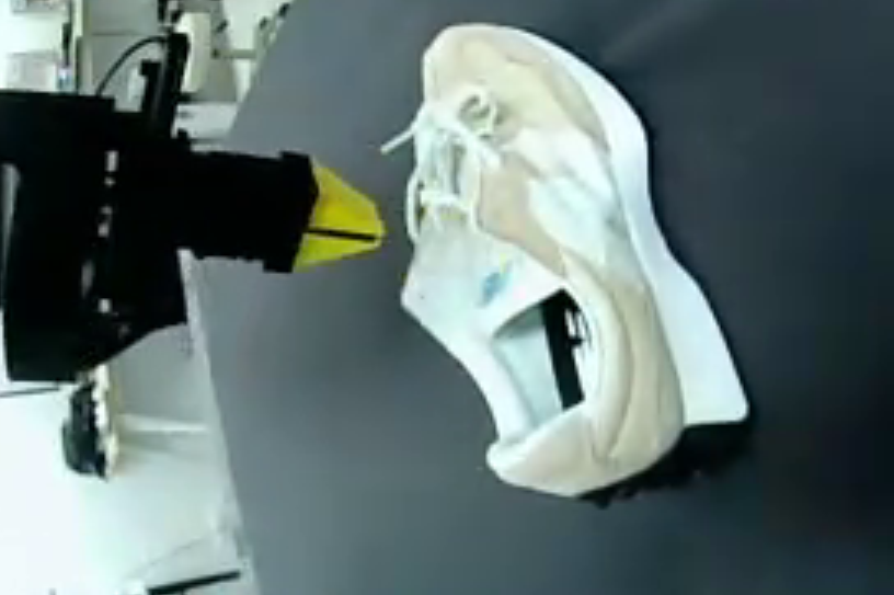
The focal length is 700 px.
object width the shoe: 13 centimeters
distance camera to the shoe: 28 centimeters
